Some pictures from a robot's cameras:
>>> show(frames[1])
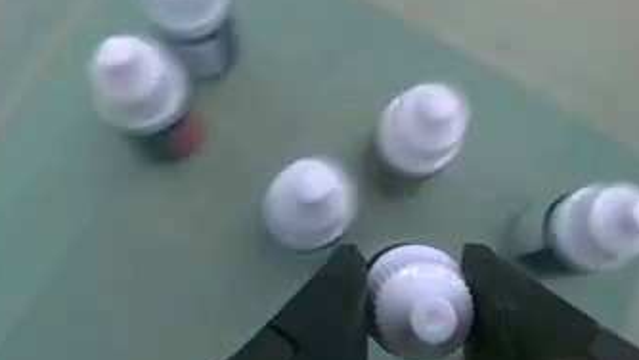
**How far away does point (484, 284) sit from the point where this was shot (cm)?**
8.6

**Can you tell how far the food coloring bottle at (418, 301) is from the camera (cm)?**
8.9

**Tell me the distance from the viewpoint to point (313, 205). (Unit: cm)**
12.3

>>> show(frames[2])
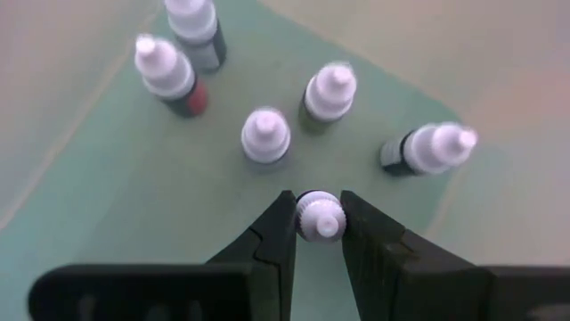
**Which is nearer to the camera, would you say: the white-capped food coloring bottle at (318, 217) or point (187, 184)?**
white-capped food coloring bottle at (318, 217)

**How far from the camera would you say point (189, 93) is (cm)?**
11.2

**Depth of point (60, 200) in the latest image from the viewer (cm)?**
12.8

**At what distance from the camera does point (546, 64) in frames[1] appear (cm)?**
17.8

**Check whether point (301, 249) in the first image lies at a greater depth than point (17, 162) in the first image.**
No.

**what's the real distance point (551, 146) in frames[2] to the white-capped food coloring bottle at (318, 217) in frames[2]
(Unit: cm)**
14.3

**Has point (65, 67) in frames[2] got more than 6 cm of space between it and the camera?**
Yes.

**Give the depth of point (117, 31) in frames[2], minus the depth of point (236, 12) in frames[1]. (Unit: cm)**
-3.4

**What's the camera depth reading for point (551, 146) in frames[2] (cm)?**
14.8

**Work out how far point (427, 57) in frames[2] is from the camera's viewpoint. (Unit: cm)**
14.9

